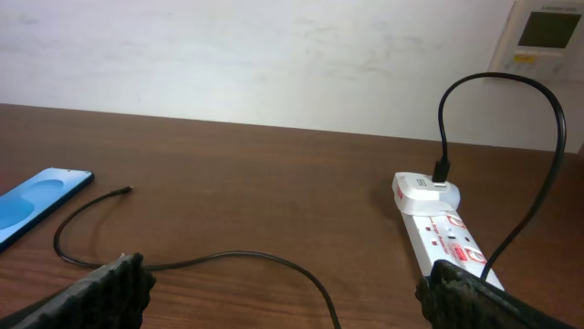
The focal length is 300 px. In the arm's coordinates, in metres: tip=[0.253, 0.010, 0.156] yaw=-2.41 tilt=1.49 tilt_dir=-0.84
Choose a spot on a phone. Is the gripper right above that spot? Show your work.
Phone: at (29, 202)
Spot straight below the gripper: below the picture
Error right in the picture ≈ -0.312 m
Error up in the picture ≈ 0.220 m
Picture right, in the arm's axes = (cos(yaw), sin(yaw)) = (cos(-2.41), sin(-2.41)) = (-0.744, -0.668)
Picture up, in the arm's axes = (-sin(yaw), cos(yaw)) = (0.668, -0.744)
Move = error right * picture right + error up * picture up = -0.312 * (-0.744, -0.668) + 0.220 * (0.668, -0.744) = (0.379, 0.045) m
Goal = tip + move = (0.253, 0.010) + (0.379, 0.045) = (0.632, 0.055) m
Length of the move = sqrt(0.379^2 + 0.045^2) = 0.382 m
Lined up (within 0.02 m)? 0.382 >= 0.02, so no
